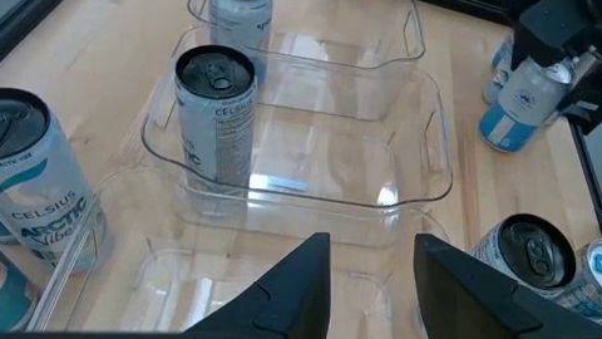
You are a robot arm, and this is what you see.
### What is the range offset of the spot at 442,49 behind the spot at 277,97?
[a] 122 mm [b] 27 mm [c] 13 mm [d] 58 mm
[a] 122 mm

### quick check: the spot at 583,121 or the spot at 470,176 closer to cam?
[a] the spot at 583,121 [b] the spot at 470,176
[b] the spot at 470,176

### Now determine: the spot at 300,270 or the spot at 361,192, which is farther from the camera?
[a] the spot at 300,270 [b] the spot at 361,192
[b] the spot at 361,192

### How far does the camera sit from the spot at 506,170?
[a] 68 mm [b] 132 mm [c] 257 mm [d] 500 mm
[d] 500 mm

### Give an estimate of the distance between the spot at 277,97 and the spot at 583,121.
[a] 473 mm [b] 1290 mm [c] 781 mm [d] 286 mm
[a] 473 mm

